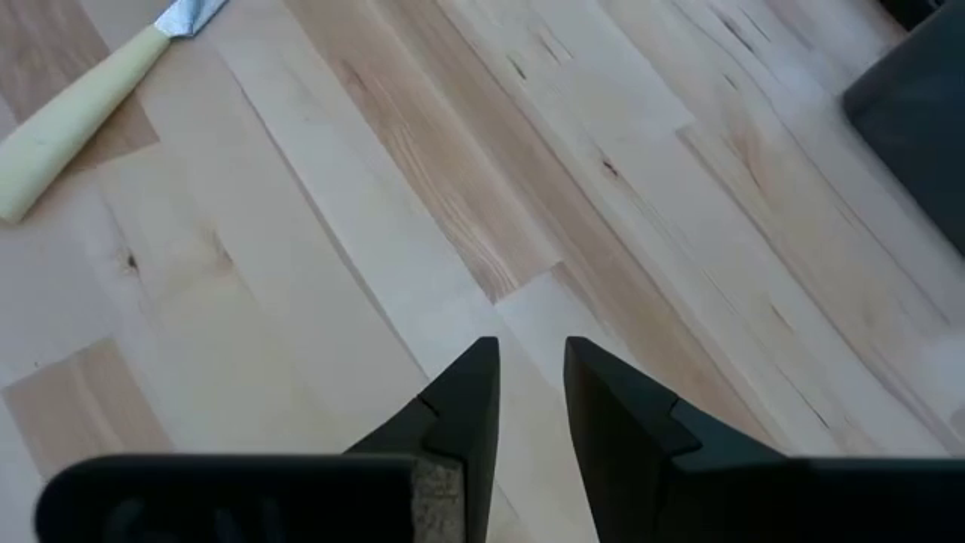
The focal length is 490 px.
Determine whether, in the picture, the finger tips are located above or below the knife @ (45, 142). Below.
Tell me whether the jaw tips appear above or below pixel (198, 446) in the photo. Above.
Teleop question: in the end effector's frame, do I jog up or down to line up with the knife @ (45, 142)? up
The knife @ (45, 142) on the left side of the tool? Yes.
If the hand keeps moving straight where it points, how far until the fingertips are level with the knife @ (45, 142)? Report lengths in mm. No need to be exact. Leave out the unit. 116
